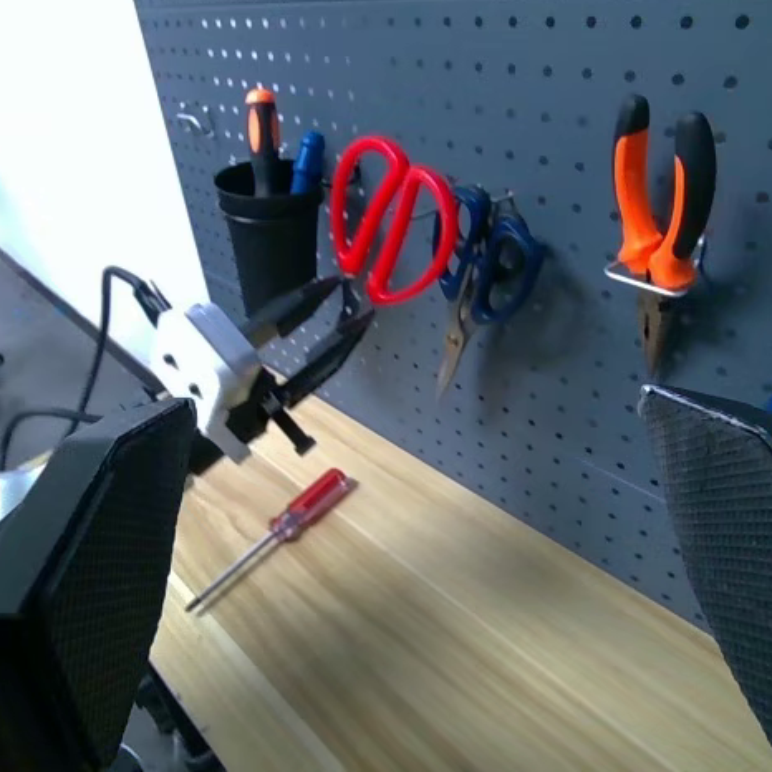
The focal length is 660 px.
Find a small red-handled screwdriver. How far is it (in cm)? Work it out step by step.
Location: (305, 511)
Opposite edges: (195, 607), (345, 475)
Size in pixels = √((345 - 195)² + (607 - 475)²) = 200 px
Physical size ≈ 17.3 cm
Depth = focal length × physical size / size in pixels = 660 × 17.3 / 200 = 57.1 cm
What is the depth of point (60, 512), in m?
0.066
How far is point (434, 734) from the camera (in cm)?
41.4
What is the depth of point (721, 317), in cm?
33.7
